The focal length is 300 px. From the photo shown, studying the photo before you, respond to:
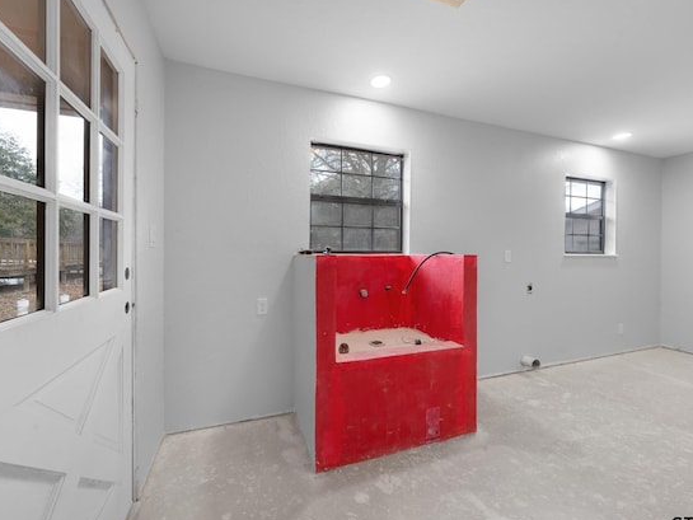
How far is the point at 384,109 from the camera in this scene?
8.31 feet

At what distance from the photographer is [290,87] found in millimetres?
2209

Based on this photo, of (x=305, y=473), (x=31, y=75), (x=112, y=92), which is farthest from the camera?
(x=305, y=473)

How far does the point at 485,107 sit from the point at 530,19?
993 millimetres

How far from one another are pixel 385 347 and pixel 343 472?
0.73 meters

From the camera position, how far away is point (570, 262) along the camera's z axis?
3433 mm

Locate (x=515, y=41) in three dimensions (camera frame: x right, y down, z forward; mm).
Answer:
(992, -1300, 1850)

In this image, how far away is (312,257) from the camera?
5.65ft

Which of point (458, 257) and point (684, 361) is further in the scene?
point (684, 361)

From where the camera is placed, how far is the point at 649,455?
75.3 inches

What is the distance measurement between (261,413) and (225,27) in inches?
97.9

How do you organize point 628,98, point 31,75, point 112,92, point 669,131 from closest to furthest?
point 31,75 → point 112,92 → point 628,98 → point 669,131

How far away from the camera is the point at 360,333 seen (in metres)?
2.25

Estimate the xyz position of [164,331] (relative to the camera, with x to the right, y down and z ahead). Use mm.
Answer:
(-1195, 464, 1892)

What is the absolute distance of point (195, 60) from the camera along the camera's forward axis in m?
1.91

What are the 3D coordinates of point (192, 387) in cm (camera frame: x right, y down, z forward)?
(-105, 86, 198)

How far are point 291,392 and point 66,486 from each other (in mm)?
1515

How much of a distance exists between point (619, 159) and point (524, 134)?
1.56 metres

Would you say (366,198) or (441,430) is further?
(366,198)

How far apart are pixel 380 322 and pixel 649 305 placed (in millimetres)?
3886

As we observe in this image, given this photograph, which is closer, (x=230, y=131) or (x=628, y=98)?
(x=230, y=131)

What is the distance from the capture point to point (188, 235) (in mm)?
1957

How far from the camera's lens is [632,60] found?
2.06 meters
